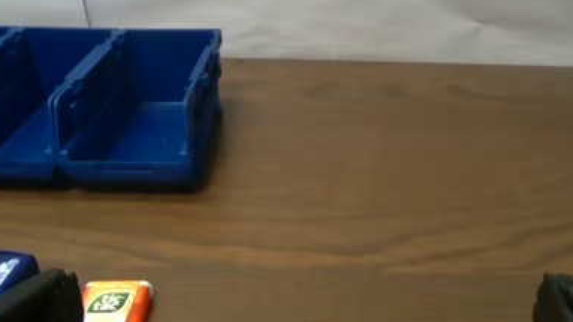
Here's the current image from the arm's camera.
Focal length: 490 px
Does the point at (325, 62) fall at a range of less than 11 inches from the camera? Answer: nope
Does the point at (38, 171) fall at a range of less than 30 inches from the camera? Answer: yep
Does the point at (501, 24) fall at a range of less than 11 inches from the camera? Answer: nope
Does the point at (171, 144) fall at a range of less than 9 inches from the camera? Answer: nope
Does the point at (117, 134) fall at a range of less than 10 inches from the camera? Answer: nope
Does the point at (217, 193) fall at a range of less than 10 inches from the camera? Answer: nope
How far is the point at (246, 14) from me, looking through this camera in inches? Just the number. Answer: 22.3
